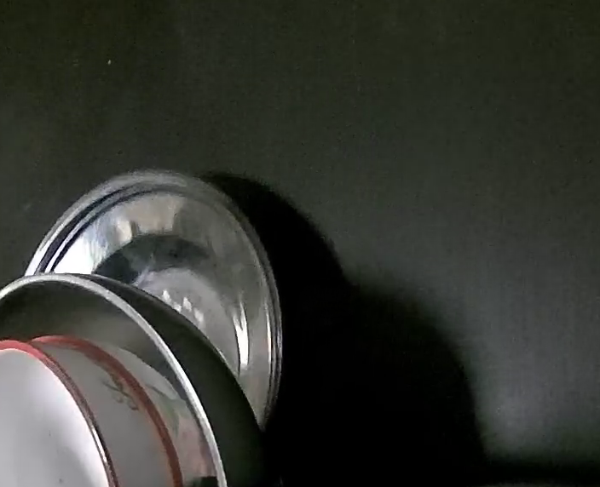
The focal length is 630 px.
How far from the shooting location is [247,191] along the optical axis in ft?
0.885

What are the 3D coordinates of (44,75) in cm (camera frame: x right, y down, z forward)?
(-16.6, -11.7, 38.8)

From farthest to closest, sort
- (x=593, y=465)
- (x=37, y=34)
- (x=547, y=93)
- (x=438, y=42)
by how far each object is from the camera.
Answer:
(x=37, y=34)
(x=438, y=42)
(x=547, y=93)
(x=593, y=465)

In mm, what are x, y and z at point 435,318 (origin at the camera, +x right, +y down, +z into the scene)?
(47, 25, 212)

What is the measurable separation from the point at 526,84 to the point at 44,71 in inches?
12.16

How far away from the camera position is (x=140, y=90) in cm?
32.7

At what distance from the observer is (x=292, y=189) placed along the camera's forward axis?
25.8cm

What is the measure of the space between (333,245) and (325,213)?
0.014 meters

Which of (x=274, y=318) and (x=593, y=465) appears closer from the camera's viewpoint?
(x=593, y=465)

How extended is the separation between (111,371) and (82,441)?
0.021 m

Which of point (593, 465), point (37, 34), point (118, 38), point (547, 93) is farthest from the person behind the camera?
point (37, 34)

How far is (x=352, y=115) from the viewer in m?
0.252

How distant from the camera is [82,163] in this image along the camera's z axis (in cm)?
33.9

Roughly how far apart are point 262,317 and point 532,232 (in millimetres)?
97

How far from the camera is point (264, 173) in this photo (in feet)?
0.876

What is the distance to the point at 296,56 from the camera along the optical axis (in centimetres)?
27.5

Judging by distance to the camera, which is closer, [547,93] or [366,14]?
[547,93]

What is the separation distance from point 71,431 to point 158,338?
0.030 metres

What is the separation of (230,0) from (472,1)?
0.423 ft

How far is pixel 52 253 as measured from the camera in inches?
10.76

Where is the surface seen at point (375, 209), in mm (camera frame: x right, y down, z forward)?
(28, -13, 235)

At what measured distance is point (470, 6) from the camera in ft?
0.776

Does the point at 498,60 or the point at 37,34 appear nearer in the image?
the point at 498,60
